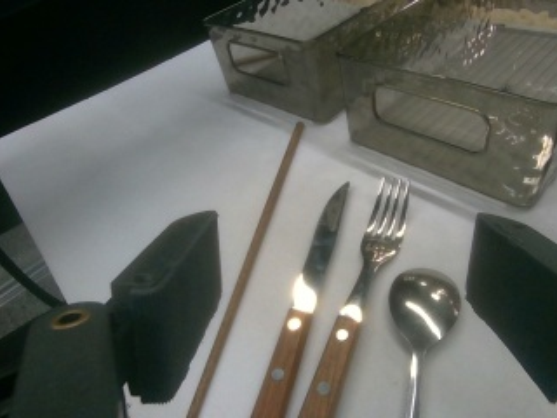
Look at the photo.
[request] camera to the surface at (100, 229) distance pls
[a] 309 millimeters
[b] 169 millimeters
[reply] [a] 309 millimeters
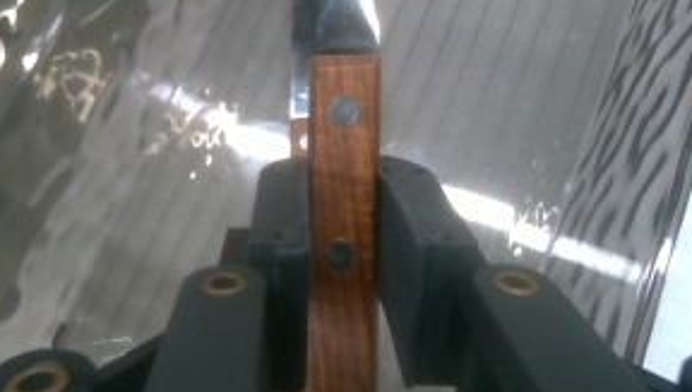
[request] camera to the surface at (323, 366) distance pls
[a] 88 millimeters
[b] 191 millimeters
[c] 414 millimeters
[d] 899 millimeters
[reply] [a] 88 millimeters
